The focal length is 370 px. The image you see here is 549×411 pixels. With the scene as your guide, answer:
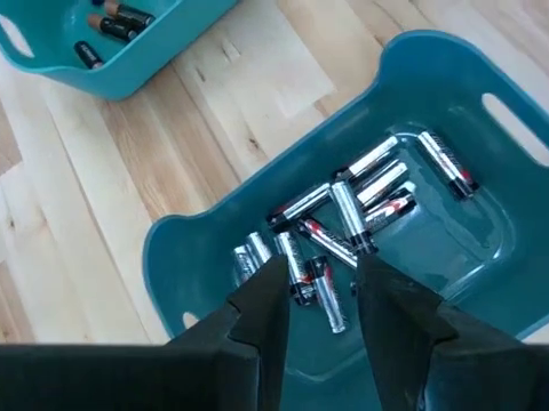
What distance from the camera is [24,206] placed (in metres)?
0.334

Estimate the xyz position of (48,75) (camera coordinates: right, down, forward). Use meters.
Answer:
(-0.154, -0.088, 0.258)

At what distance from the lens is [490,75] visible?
17.1 centimetres

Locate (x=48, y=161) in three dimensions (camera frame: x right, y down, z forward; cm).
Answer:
(-20.0, -3.9, 33.5)

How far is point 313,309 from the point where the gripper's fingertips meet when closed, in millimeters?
145

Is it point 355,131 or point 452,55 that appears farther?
point 355,131

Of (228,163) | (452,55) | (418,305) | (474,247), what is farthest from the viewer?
(228,163)

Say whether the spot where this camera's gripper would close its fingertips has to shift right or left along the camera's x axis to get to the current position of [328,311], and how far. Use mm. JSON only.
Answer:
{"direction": "right", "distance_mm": 20}

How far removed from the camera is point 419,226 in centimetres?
23.5

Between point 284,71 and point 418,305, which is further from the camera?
point 284,71

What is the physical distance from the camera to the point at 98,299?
296mm

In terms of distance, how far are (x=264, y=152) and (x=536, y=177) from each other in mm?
171

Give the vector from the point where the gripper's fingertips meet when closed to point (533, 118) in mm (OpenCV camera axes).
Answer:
(101, -59, 53)

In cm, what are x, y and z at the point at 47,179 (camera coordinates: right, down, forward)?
(-19.9, -2.2, 33.2)

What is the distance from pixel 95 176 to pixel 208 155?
0.342ft

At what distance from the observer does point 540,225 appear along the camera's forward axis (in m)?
0.195

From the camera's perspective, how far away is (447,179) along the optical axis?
22.8 centimetres

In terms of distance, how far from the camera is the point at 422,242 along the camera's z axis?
23.3 centimetres

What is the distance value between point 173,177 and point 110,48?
137 millimetres

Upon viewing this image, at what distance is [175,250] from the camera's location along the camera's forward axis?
0.216 m

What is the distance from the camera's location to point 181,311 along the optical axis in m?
0.207

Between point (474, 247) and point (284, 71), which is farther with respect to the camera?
point (284, 71)

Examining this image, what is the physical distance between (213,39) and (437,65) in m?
0.190

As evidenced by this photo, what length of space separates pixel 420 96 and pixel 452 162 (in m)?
0.046

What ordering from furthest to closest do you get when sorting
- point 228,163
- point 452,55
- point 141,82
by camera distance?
point 141,82
point 228,163
point 452,55

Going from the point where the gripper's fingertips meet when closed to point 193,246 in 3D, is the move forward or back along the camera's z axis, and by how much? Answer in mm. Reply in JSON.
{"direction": "forward", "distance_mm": 121}

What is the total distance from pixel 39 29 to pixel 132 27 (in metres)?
0.080
